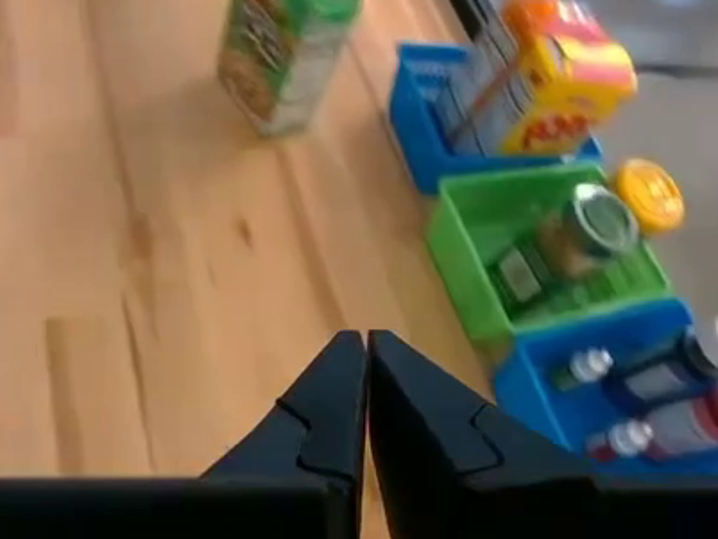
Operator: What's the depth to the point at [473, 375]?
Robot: The depth is 400 mm.
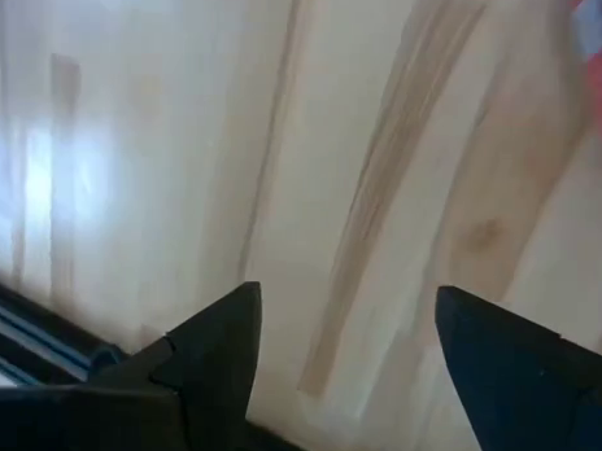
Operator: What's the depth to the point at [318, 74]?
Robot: The depth is 214 mm.
